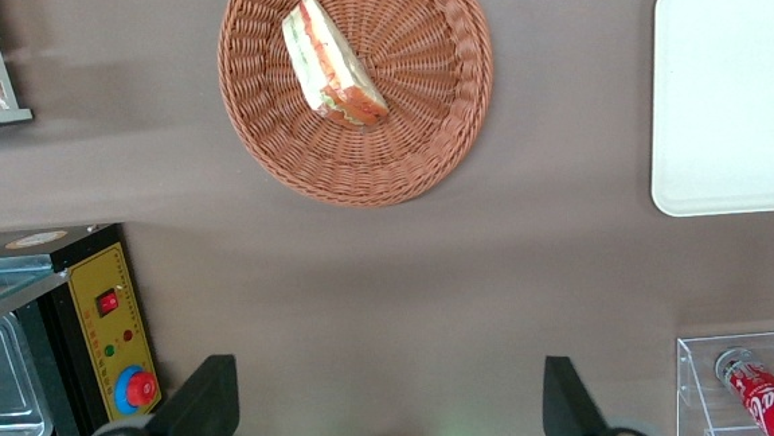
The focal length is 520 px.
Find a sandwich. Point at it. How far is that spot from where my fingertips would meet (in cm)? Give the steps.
Where the fingertips would meet: at (395, 363), depth ≈ 16.3 cm
Sandwich: at (333, 67), depth ≈ 49.4 cm
Forward = object depth − fingertip depth = 49.4 − 16.3 = 33.1 cm
Right of the fingertips ≈ -8.2 cm
Down from the fingertips ≈ -17.4 cm
Distance = √(forward² + right² + down²) = √(33.1² + (-8.2)² + (-17.4)²) = 38.3 cm
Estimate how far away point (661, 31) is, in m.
0.564
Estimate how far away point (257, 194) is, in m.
0.646
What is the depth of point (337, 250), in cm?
65.8
